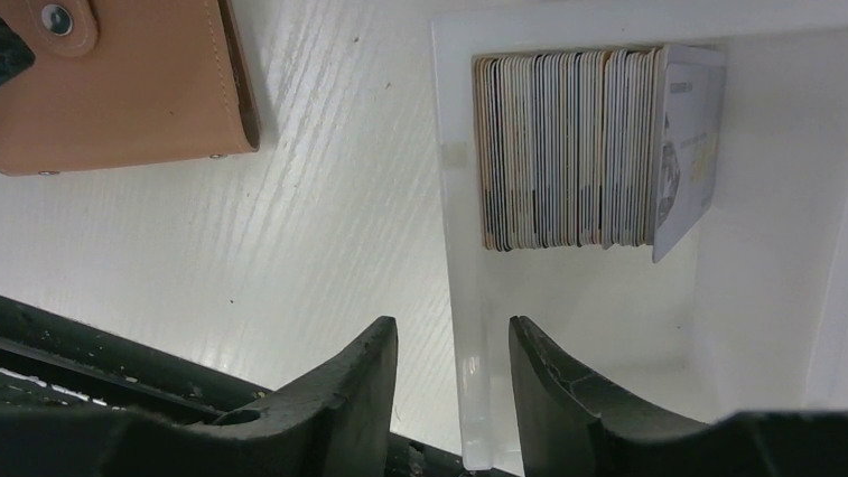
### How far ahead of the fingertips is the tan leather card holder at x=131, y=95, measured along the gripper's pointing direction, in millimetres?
Estimated 83mm.

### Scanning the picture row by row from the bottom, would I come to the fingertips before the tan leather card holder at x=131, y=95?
Yes.

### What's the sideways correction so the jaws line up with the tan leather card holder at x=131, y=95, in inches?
Probably 4.7in left.

